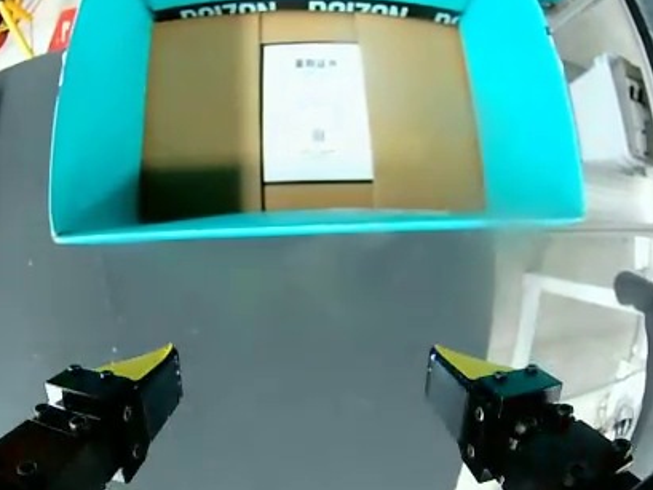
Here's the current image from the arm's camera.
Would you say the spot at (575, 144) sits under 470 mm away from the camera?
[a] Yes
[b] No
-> a
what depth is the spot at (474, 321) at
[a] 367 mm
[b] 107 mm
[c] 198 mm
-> a
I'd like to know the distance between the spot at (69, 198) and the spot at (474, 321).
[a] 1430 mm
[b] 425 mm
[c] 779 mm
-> b
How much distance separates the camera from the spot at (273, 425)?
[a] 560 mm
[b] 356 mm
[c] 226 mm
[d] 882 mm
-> b
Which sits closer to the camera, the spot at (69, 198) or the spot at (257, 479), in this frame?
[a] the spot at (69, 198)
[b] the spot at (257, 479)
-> a
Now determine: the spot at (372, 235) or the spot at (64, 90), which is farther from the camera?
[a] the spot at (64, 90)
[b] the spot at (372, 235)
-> b
